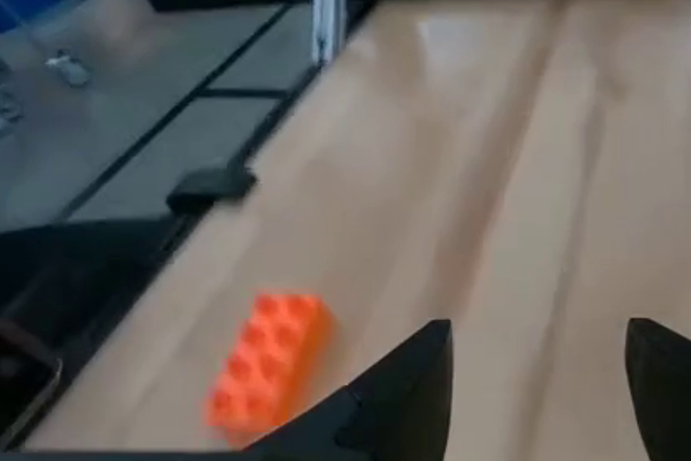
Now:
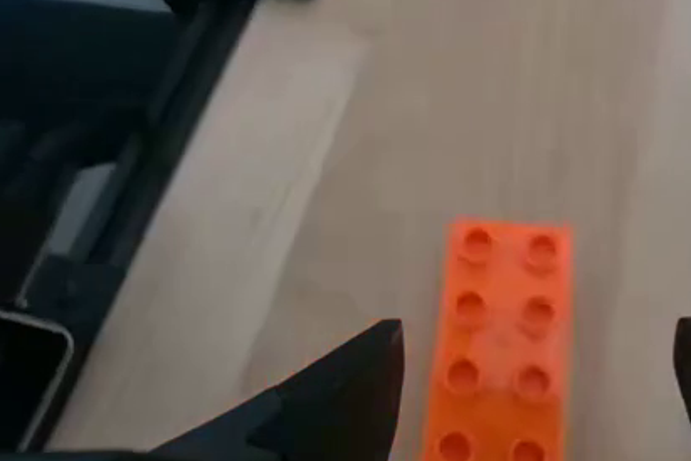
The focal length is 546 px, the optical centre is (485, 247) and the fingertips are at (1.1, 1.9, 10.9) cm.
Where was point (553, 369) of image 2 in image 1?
[286, 362]
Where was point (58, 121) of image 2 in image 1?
[87, 265]
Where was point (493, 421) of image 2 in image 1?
[246, 389]
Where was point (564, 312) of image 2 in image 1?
[299, 333]
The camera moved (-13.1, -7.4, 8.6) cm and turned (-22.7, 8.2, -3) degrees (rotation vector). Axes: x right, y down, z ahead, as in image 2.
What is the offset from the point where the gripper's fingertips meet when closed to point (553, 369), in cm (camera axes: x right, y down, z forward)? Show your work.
Match in image 1: (286, 362)
Lens distortion: small
Corrected for the turn = (286, 362) rotated by (22.7, -8.2, 3) degrees = (191, 129)
Parallax in x = 191 - 553 = -362 px
Pixels from centre = 191 - 485 = -294 px
Depth = (focal length * move right - pixels from centre * move ahead) / parallax = (546 * (-13.1) - (-294) * 8.6) / (-362) = (-7152.6 - (-2528.4)) / (-362) = -4624.2 / (-362) = 12.8 cm
Right of the camera = (x - centre x) * depth / focal length = (553 - 485) * 12.8 / 546 = 1.6 cm
Down from the camera = (y - centre y) * depth / focal length = (369 - 247) * 12.8 / 546 = 2.9 cm
From the fingertips = (right, down, depth) - fingertips = (1.6, 2.9, 12.8) - (1.1, 1.9, 10.9) = (0.5, 1.0, 1.9) cm
Between the fingers? maybe
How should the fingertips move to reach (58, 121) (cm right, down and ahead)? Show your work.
Match in image 1: (87, 265)
Lens distortion: small
Corrected for the turn = (87, 265) rotated by (22.7, -8.2, 3) degrees = (-85, -3)
Parallax in x = -85 - 58 = -143 px
Pixels from centre = -85 - 485 = -570 px
Depth = (focal length * move right - pixels from centre * move ahead) / parallax = (546 * (-13.1) - (-570) * 8.6) / (-143) = (-7152.6 - (-4902)) / (-143) = -2250.6 / (-143) = 15.7 cm
Right of the camera ~ -12.5 cm
Down from the camera ~ -3.7 cm
From the fingertips = (right, down, depth) - fingertips = (-12.5, -3.7, 15.7) - (1.1, 1.9, 10.9) = (-13.6, -5.6, 4.8) cm
Between the fingers? no
